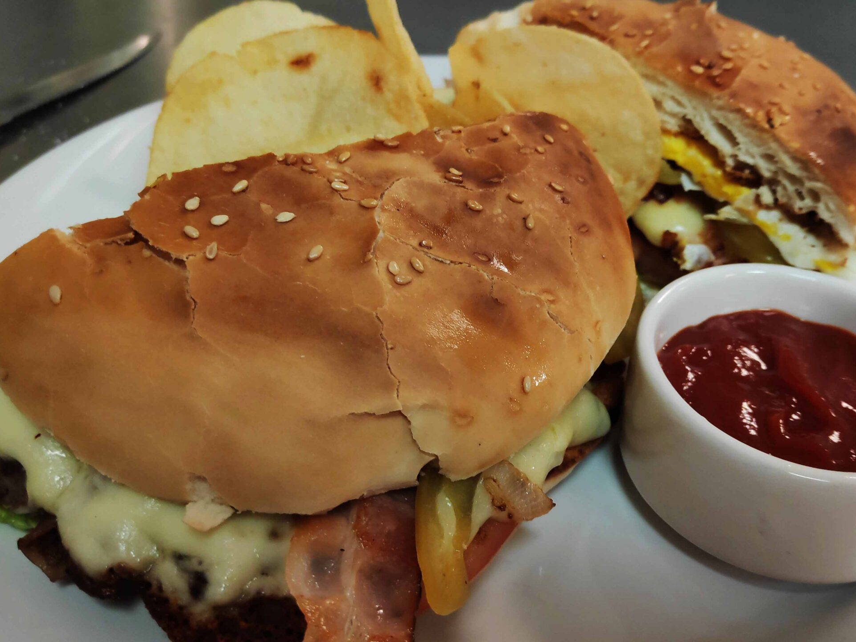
straight-line distance the white ceramic ramekin seen at (783,490) to the thick cut chip seen at (284,100) (m)	0.137
the melted white cheese seen at (133,515) vs the thick cut chip seen at (284,100) farther	thick cut chip
